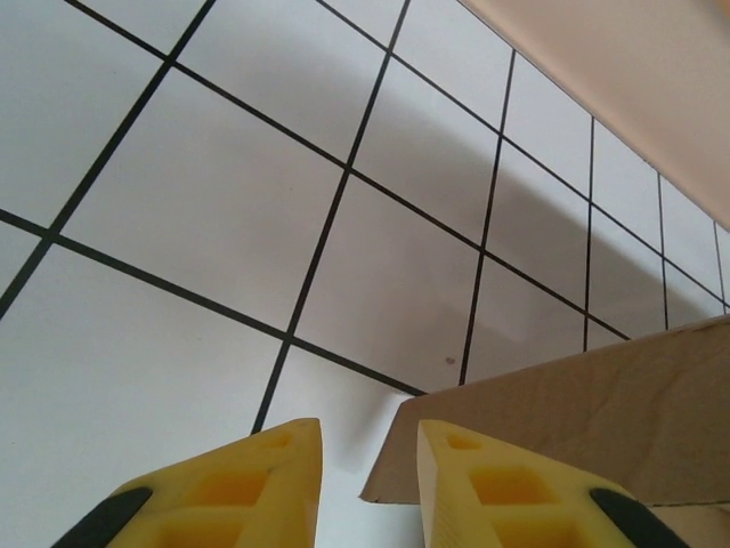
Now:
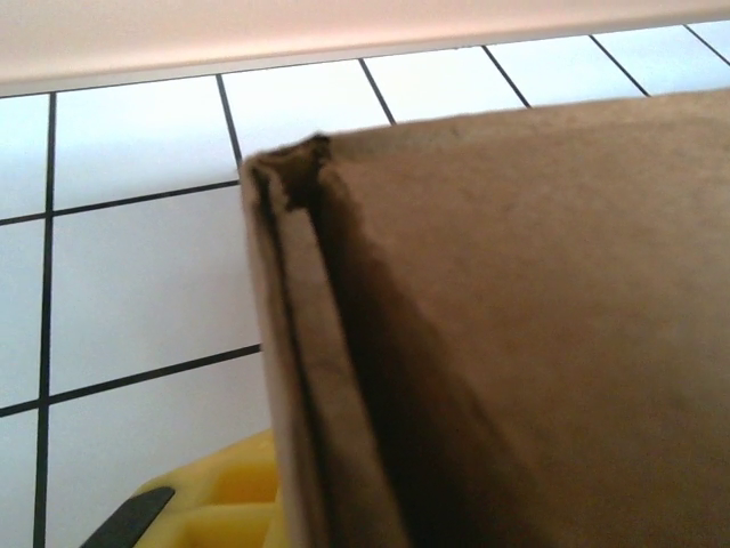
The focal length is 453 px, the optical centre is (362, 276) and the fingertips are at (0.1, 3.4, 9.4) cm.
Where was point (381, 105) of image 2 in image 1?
[589, 174]
